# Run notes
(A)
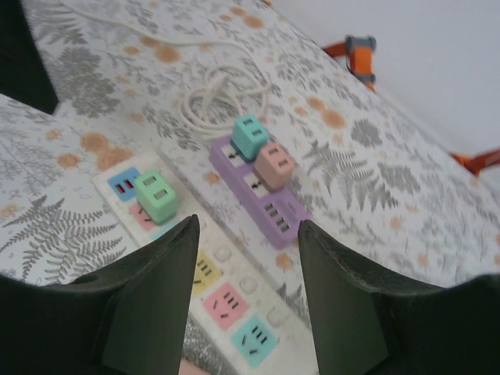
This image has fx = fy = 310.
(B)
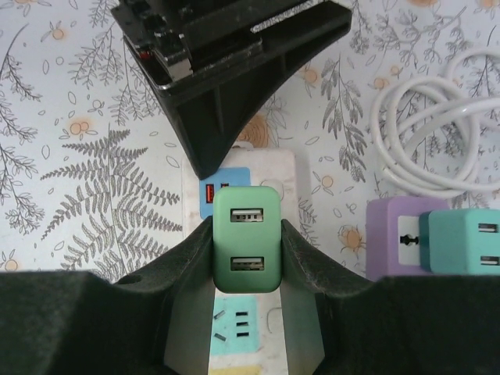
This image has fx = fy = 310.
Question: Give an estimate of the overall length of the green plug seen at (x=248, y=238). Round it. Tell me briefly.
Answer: Somewhere around 4 cm.

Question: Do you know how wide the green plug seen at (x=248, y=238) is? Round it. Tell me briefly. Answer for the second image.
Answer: About 3 cm across.

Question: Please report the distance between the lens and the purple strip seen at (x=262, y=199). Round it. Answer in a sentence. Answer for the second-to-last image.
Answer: The depth is 37 cm.

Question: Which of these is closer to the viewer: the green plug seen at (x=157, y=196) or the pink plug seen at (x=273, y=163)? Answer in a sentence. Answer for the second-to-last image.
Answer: The green plug is nearer.

